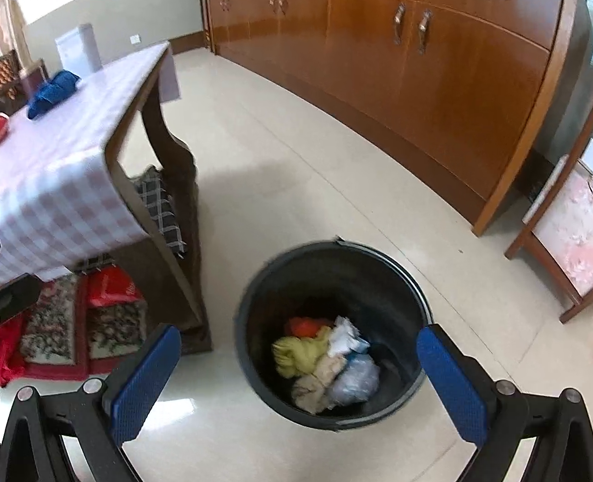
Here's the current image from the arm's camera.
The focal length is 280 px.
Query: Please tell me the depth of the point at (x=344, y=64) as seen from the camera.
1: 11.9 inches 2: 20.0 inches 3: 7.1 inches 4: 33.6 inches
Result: 4: 33.6 inches
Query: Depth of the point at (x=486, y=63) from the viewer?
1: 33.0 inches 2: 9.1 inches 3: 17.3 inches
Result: 3: 17.3 inches
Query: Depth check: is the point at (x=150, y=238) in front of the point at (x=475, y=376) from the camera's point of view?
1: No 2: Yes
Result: 1: No
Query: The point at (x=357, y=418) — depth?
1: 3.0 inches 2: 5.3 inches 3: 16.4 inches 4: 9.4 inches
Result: 4: 9.4 inches
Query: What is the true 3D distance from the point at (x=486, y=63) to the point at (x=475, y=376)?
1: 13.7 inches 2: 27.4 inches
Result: 2: 27.4 inches
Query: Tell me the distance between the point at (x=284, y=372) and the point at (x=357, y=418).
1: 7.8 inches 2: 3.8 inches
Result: 1: 7.8 inches
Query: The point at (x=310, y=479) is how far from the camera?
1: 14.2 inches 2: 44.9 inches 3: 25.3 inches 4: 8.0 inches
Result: 1: 14.2 inches
